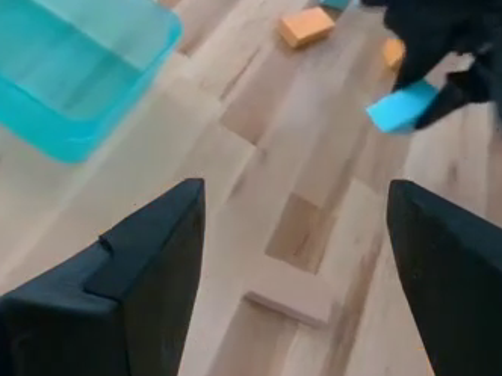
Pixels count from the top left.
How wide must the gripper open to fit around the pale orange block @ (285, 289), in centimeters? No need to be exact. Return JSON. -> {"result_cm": 3}
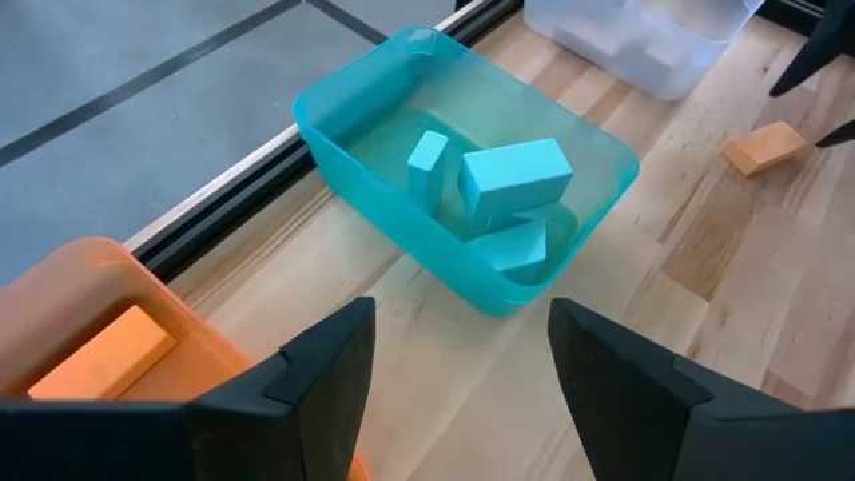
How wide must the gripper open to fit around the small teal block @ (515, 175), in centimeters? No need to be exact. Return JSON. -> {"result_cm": 4}
